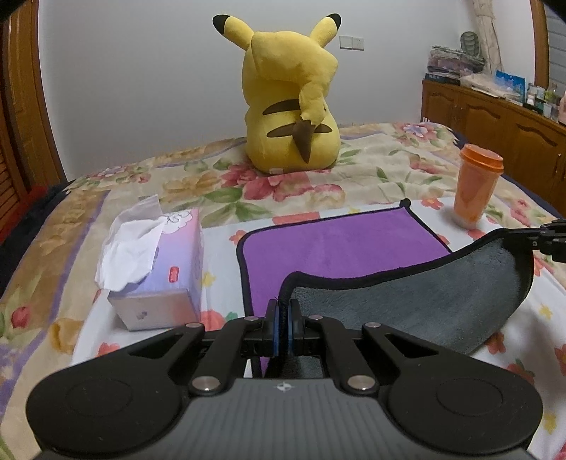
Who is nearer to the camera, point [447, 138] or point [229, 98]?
point [447, 138]

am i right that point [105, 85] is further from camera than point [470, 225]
yes

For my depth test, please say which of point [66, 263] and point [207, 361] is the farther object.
point [66, 263]

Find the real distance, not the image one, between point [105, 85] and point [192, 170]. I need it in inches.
44.6

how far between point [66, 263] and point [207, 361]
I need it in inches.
17.8

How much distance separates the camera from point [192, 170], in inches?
26.2

